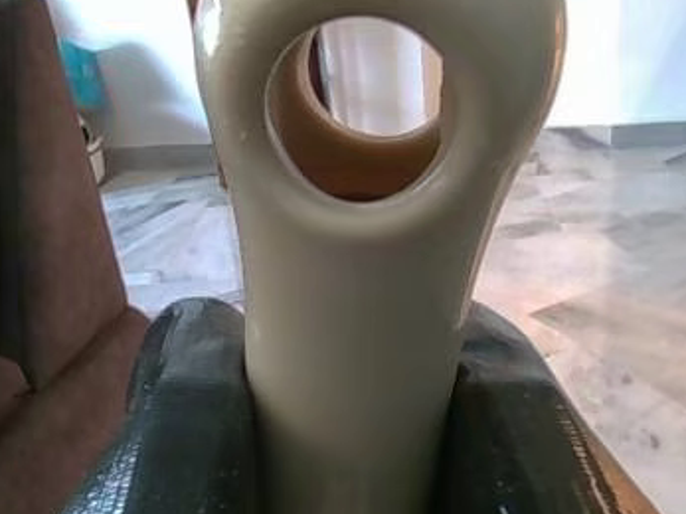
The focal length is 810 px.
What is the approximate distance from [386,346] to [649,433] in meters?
1.48

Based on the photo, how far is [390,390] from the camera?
2.80 inches

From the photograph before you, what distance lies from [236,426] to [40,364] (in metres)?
0.85

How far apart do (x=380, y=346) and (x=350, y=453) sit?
12 millimetres

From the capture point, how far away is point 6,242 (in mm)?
832

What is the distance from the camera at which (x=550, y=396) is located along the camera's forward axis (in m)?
0.07

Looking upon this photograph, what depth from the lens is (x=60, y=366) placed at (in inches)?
34.55

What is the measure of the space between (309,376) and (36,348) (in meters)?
0.85

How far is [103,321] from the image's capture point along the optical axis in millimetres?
956

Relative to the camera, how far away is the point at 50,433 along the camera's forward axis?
844mm

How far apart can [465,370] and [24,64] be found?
0.87 meters

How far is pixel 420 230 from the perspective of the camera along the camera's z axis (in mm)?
63

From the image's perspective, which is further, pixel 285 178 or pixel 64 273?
pixel 64 273

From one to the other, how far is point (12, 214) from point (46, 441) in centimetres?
24.6

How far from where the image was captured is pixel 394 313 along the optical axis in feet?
0.22

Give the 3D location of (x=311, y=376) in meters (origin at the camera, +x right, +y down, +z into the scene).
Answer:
(-0.003, 0.011, 0.071)

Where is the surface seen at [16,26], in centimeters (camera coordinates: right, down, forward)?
(-34.5, -24.4, 84.1)

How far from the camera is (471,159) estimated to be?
0.06 metres

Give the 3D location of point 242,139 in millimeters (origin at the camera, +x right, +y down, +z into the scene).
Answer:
(-8, -9, 64)
